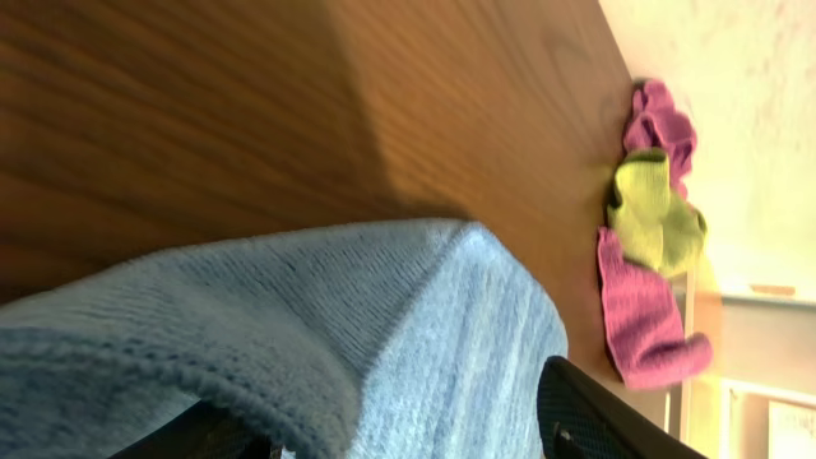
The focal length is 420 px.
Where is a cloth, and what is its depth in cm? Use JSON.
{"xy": [658, 357], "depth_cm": 41.6}
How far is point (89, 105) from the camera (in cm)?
8.7
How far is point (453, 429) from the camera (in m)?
0.191
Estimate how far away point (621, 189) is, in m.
0.417
